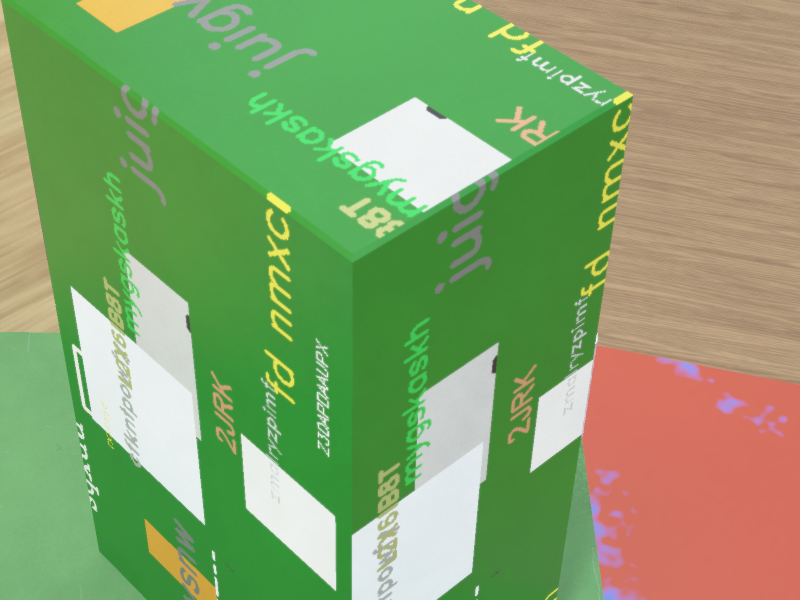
Query: How far from the camera would you say the point at [49, 334] is?
Result: 45.9 cm.
Query: From this vantage point, how far off is the point at [520, 346]?
Result: 29.0 cm.
Query: depth of the point at [363, 376]
Result: 25.7 cm.
Query: When you look at this picture and think about how far things are from the camera, which would you say is nearer, the point at [443, 84] or the point at [655, 427]?
Result: The point at [443, 84].
Query: How far off is the point at [95, 126] from whoever took this picture?
Result: 28.3 cm.
Query: Distance of the point at [332, 579] from the lens?
Result: 29.9 cm.
